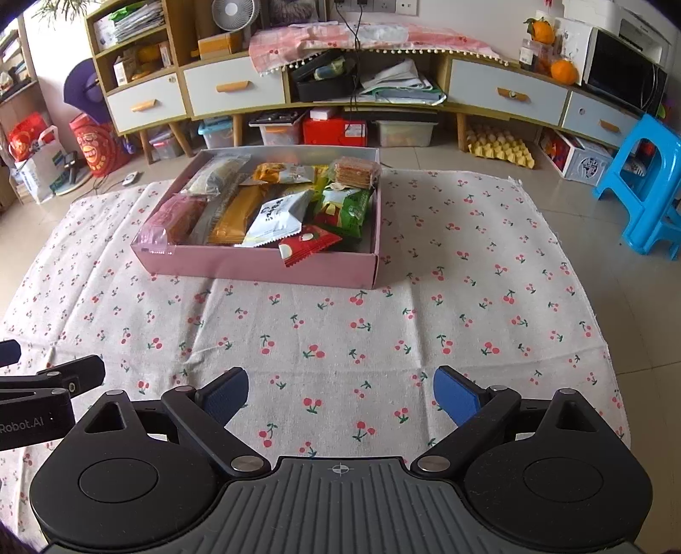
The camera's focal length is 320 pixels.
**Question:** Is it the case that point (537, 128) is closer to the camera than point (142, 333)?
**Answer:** No

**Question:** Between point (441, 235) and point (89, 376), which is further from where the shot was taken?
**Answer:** Point (441, 235)

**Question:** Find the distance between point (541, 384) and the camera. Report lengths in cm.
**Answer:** Approx. 22.5 centimetres

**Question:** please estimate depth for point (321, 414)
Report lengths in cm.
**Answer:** Approx. 22.4 centimetres

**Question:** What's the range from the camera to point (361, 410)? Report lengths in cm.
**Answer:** Approx. 22.5 centimetres

